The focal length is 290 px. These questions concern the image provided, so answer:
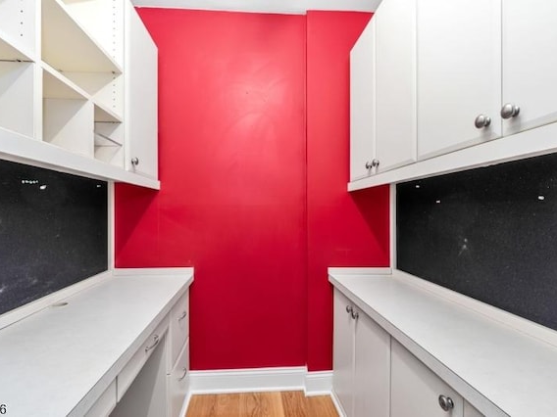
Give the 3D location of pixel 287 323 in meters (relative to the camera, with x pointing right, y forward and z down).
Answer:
(0.06, 2.01, 0.80)

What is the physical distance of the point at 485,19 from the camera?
2.85 ft

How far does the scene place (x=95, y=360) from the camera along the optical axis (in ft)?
2.62

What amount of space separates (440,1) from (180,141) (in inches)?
61.1

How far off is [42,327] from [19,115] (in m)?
0.76

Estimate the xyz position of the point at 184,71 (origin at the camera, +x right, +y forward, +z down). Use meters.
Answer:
(-0.64, 1.93, -0.93)

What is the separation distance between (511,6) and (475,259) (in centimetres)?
96

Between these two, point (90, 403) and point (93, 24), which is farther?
point (93, 24)

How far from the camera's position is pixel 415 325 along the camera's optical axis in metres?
1.10

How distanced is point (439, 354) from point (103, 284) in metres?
1.71

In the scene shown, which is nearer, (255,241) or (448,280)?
(448,280)

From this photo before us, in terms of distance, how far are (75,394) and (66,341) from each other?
359mm

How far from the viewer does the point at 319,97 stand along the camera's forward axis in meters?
1.98

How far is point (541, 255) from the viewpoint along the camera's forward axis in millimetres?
1027

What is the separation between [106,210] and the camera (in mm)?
1848

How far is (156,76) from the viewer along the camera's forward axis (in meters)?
1.84

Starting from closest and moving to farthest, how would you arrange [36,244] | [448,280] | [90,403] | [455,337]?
1. [90,403]
2. [455,337]
3. [36,244]
4. [448,280]

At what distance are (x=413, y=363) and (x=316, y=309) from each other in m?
0.99

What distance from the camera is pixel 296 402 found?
1.85 m

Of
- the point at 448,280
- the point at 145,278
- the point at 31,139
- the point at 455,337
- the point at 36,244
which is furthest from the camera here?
the point at 145,278

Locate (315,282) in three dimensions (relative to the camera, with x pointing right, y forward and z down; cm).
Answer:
(24, 196, 50)

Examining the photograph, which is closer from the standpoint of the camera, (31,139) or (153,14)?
(31,139)

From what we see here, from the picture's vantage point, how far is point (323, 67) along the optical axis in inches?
77.7
